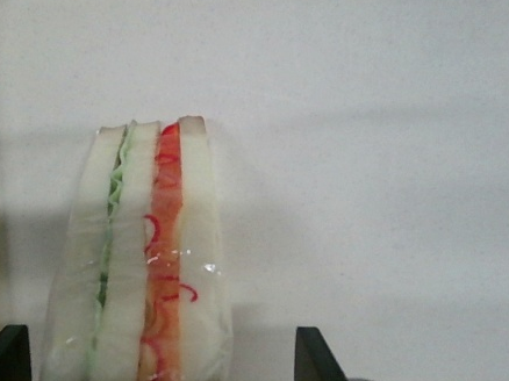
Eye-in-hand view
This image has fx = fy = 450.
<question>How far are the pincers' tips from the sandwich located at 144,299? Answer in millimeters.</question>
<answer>around 33 mm</answer>
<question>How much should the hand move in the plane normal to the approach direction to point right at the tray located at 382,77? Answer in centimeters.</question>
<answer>9.5 cm right; 9.5 cm up</answer>
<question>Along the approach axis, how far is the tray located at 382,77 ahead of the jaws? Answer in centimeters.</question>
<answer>around 5.4 cm</answer>
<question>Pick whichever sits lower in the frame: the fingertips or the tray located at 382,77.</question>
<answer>the fingertips</answer>
